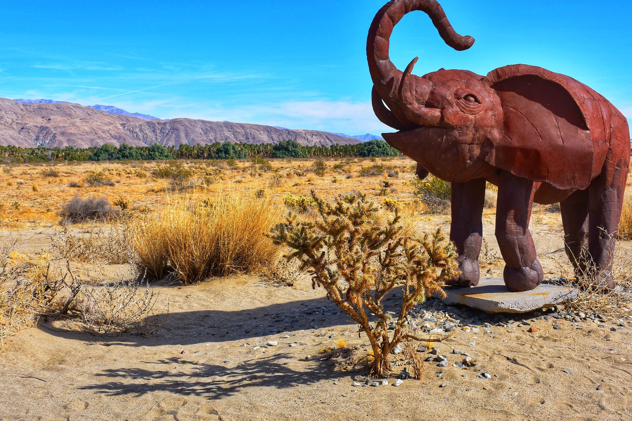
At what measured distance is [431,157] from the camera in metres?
4.46

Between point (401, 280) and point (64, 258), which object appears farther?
point (64, 258)

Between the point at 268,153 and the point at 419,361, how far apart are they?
6266cm

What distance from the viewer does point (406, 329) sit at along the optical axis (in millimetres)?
3851

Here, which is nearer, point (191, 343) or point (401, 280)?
point (401, 280)

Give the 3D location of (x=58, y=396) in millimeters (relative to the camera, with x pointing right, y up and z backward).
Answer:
(-1883, -1359, -3786)

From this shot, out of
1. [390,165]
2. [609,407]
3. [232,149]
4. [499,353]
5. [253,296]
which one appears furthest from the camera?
[232,149]

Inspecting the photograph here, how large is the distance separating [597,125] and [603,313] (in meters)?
1.92

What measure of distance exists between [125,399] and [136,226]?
16.2ft

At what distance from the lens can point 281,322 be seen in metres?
5.73

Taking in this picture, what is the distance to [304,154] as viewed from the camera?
212 ft

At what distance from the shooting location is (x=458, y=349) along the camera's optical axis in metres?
4.44

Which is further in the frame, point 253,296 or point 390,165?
point 390,165

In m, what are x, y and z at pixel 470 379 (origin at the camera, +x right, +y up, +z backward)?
(1.16, -1.26, -3.89)

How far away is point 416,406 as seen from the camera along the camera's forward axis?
11.5ft

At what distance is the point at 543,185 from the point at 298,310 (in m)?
3.09

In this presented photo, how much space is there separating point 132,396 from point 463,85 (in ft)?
12.1

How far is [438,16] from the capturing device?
174 inches

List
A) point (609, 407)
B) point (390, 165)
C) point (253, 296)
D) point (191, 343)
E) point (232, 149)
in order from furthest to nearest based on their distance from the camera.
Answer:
point (232, 149) → point (390, 165) → point (253, 296) → point (191, 343) → point (609, 407)

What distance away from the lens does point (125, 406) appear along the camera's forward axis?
3612 mm

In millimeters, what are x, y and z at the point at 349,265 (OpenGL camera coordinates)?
(236, -387, -3612)

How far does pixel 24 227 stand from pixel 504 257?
11.8 metres

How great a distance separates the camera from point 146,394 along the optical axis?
12.5 ft
